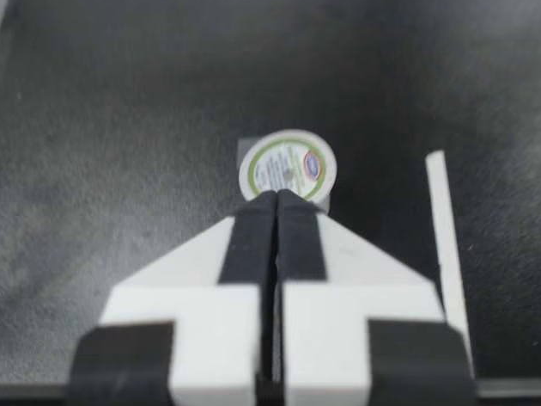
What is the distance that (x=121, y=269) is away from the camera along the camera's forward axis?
1.048 ft

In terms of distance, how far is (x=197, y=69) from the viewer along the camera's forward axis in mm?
380

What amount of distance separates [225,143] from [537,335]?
20.5 cm

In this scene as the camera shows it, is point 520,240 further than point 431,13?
No

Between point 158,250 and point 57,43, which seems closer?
point 158,250

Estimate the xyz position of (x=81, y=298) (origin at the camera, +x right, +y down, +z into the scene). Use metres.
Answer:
(-0.110, 0.055, 0.316)

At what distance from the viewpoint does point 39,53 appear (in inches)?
16.39

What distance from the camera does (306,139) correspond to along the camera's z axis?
0.960ft

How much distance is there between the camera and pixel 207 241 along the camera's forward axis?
0.291 feet

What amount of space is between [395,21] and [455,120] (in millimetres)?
88

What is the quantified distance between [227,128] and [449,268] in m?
0.161

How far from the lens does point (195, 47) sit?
39.0 centimetres

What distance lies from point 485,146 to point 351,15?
0.133 meters

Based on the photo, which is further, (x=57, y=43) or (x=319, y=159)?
(x=57, y=43)

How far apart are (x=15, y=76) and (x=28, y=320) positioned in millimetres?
195

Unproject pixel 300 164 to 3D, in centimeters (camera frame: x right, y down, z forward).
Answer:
(1.5, -2.0, 28.7)

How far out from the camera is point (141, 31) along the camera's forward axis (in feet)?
1.335

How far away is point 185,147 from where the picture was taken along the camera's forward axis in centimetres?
35.1

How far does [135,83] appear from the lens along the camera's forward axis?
385 mm

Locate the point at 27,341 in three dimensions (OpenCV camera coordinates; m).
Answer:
(-0.138, 0.079, 0.310)

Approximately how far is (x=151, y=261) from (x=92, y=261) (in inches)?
1.50
